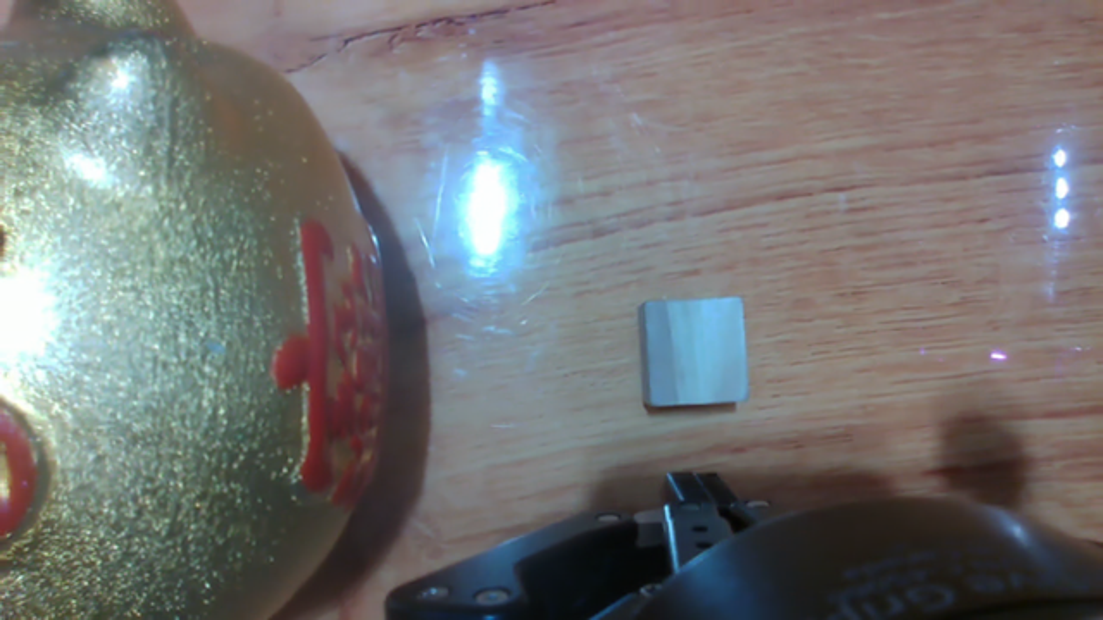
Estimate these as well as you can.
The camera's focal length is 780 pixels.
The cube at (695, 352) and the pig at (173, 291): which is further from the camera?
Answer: the cube
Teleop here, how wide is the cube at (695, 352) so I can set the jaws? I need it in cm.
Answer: 2.9 centimetres
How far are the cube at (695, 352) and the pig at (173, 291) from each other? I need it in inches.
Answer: 5.3 inches
